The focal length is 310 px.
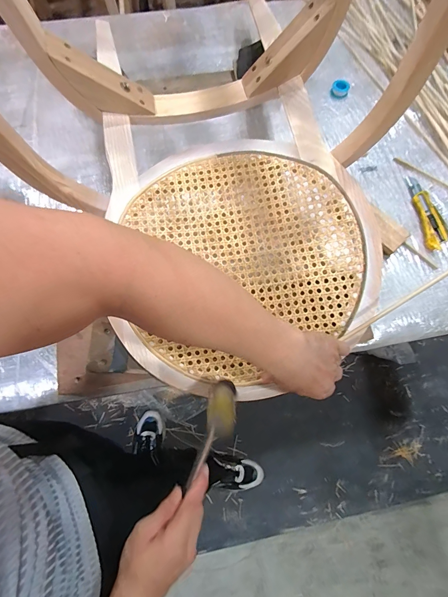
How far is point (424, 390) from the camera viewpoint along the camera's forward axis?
1249mm

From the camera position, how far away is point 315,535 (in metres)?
1.094

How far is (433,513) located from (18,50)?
76.45 inches

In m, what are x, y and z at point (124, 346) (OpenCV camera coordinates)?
(-0.154, 0.074, 0.478)

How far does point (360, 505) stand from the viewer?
1.127 metres

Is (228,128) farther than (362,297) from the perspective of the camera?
Yes

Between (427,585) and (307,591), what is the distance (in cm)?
41.4

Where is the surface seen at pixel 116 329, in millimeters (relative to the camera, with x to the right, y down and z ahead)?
(-166, 48, 478)

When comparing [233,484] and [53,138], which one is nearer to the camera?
[53,138]

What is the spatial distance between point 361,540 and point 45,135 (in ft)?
5.171

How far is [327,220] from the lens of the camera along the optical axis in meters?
0.502

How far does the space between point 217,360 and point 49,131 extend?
2.155 ft

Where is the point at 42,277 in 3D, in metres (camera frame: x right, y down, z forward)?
(-0.108, -0.012, 0.185)

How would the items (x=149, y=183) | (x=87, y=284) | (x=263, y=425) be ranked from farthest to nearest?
1. (x=263, y=425)
2. (x=149, y=183)
3. (x=87, y=284)

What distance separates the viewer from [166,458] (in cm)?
110.8

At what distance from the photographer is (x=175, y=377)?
0.490 metres

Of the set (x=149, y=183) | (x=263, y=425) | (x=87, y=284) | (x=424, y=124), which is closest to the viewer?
(x=87, y=284)

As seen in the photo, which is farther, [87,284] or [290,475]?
[290,475]

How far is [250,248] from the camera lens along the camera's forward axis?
1.699 feet

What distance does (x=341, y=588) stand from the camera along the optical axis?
1052 millimetres

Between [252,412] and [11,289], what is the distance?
124.2 centimetres

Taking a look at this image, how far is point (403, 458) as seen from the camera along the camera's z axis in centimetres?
116.8

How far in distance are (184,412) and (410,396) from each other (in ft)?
2.989
